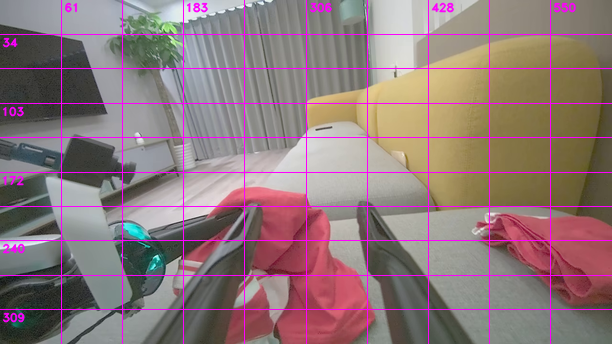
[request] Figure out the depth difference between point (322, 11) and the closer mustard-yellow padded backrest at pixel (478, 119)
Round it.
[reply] 9 feet.
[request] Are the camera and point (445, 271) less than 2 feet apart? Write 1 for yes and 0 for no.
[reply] 1
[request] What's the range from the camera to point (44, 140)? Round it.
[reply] 6 feet.
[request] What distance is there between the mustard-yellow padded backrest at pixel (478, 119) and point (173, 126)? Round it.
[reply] 12 feet.
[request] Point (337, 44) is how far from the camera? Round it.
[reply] 11 feet.
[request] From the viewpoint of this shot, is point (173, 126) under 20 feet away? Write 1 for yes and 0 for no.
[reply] 1
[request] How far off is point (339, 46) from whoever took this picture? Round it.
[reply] 11 feet.
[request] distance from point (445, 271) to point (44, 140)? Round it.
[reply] 10 feet.
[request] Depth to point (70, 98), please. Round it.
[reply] 7 feet.
